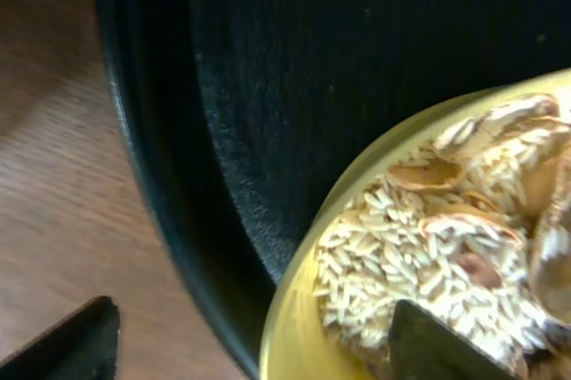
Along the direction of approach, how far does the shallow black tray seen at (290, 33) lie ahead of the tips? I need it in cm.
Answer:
Something like 4.0 cm.
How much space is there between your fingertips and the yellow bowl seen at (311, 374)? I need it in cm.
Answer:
2.2 cm in a straight line.
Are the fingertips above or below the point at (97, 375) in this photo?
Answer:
In the photo, the fingertips are above the point at (97, 375).
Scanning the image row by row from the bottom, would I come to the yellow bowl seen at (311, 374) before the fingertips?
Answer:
Yes.
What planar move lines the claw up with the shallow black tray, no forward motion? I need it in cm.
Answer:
1.0 cm to the right and 5.6 cm up to line up with the shallow black tray.
